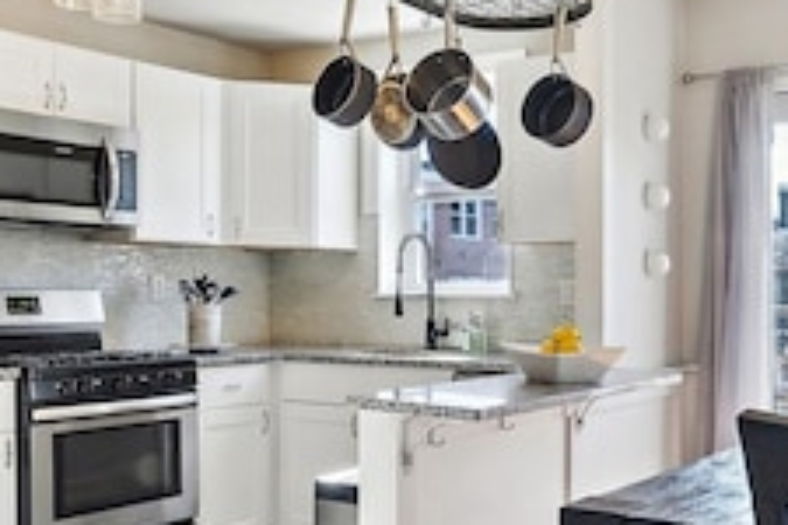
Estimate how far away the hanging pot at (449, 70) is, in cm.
266.2
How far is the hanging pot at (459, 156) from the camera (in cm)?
347.7
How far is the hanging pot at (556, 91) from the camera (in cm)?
308.4
